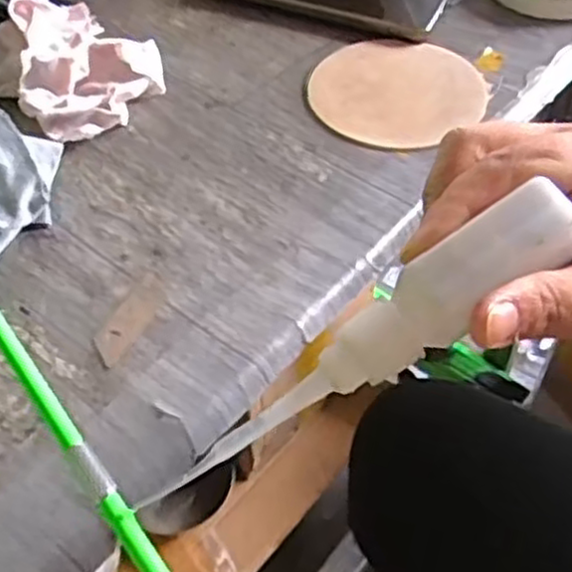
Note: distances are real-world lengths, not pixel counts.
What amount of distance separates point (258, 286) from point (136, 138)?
13.0 centimetres

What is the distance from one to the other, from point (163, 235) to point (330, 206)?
0.085 metres

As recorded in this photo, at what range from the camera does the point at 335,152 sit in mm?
409

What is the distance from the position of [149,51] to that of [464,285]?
0.316 m

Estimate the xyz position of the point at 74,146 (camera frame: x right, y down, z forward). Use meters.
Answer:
(-0.116, -0.078, 0.418)

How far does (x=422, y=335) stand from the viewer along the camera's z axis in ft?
0.700

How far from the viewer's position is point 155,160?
16.19 inches

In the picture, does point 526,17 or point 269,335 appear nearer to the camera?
point 269,335

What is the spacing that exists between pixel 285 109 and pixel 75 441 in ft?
0.859

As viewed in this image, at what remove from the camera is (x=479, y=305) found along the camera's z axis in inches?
8.10

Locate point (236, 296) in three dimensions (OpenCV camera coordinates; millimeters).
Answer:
(-22, 4, 351)

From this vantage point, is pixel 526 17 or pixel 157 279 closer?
pixel 157 279

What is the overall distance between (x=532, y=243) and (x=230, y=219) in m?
0.204

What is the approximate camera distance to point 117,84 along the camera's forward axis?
42.9 cm

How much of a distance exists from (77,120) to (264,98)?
107 millimetres

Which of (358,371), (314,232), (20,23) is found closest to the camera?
(358,371)

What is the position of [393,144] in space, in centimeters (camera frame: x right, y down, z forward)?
(6.0, -8.0, 41.0)

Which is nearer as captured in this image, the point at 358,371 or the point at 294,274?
the point at 358,371

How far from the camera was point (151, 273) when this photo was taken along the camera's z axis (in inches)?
14.25

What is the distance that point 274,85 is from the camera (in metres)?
0.450

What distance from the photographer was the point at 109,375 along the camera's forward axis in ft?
1.079

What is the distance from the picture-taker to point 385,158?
0.407 m

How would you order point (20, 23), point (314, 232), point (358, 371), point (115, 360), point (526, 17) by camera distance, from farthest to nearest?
point (526, 17)
point (20, 23)
point (314, 232)
point (115, 360)
point (358, 371)
